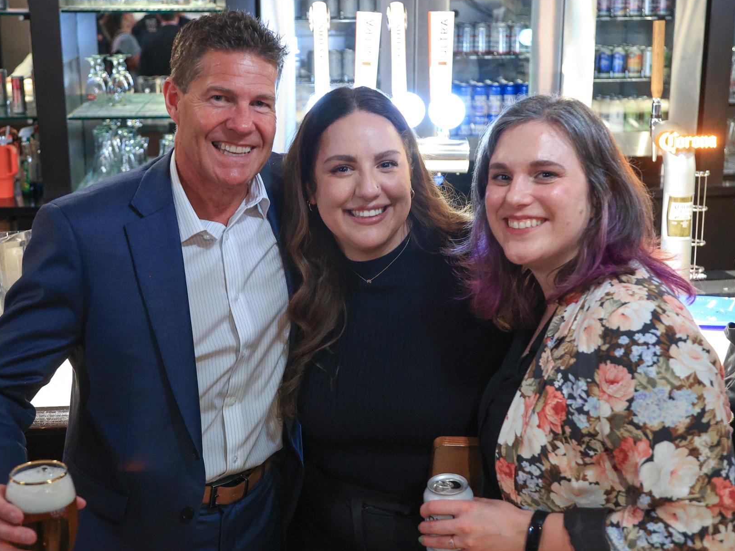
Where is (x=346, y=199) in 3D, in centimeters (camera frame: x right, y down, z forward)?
(-5, -17, 182)

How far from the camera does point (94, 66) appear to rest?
178 inches

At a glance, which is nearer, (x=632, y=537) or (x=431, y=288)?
(x=632, y=537)

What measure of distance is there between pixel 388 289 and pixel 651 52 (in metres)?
3.85

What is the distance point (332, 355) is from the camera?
1840 mm

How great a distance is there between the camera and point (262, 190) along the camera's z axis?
1875 mm

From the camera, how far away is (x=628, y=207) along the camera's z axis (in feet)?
4.82

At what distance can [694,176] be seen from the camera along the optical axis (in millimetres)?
2751

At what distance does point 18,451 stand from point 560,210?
3.33 feet

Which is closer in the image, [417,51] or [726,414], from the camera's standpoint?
[726,414]

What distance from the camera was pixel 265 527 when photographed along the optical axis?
185cm

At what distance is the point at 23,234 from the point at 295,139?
1.10m

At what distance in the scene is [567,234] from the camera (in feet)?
4.82

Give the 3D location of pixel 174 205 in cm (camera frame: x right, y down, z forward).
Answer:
(-40, -15, 172)

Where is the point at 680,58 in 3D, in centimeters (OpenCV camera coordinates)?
(182, -126, 488)

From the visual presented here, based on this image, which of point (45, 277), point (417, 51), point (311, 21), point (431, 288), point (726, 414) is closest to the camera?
point (726, 414)

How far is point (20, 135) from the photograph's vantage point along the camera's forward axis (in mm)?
4733

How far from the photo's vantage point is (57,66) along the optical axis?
13.8 ft

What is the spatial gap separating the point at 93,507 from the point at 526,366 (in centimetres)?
92

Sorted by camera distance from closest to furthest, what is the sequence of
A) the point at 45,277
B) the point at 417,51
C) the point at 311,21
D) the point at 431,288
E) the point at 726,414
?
the point at 726,414
the point at 45,277
the point at 431,288
the point at 311,21
the point at 417,51

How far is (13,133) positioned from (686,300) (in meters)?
4.49

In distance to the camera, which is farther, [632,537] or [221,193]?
[221,193]

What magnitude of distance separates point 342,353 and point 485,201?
48cm
